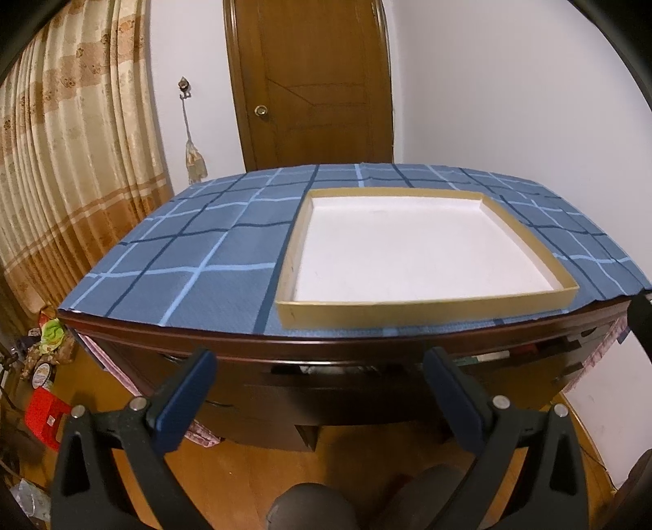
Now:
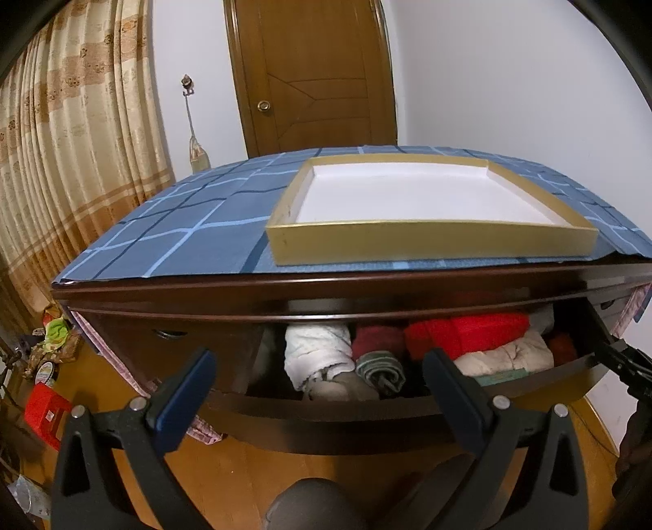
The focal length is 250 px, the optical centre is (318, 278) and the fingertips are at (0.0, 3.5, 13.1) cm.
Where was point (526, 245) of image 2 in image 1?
[503, 309]
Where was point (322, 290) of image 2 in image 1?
[323, 350]
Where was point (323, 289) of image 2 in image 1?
[324, 349]
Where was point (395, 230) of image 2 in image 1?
[386, 309]
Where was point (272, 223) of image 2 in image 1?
[277, 286]
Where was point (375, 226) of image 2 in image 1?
[369, 307]
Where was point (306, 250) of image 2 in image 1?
[310, 318]
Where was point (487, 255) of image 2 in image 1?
[466, 320]
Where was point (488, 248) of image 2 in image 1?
[468, 315]
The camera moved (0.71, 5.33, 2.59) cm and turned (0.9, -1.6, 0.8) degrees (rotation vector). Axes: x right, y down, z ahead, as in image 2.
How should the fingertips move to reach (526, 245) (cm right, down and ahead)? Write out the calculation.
Same point in image 1: (503, 309)
Lens distortion: too large to triangulate
Estimated depth ≈ 14.2 cm
Right of the camera ≈ 16.1 cm
Down from the camera ≈ -2.6 cm
From the fingertips = (right, down, depth) - fingertips = (16.1, -2.6, 14.2) - (0.0, 3.5, 13.1) = (16.1, -6.1, 1.1) cm
Would the fingertips close on that exact spot? no
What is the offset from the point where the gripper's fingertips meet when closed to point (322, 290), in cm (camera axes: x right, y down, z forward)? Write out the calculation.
Same point in image 1: (323, 350)
Lens distortion: small
With the camera's turn undone = (323, 350) rotated by (-0.9, 1.6, -0.8) degrees = (331, 354)
Disparity in y = 354 - 290 = 64 px
Pixels from centre = 354 - 278 = 76 px
Depth = (focal length * move down - pixels from centre * move ahead) / disparity = (250 * 5.33 - 76 * 2.59) / 64 = (1332.5 - 196.84) / 64 = 1135.66 / 64 = 17.7 cm
Right of the camera = (x - centre x) * depth / focal length = (322 - 318) * 17.7 / 250 = 0.3 cm
Down from the camera = (y - centre y) * depth / focal length = (290 - 278) * 17.7 / 250 = 0.8 cm
From the fingertips = (right, down, depth) - fingertips = (0.3, 0.8, 17.7) - (0.0, 3.5, 13.1) = (0.3, -2.7, 4.6) cm
Would the fingertips close on that exact spot? no
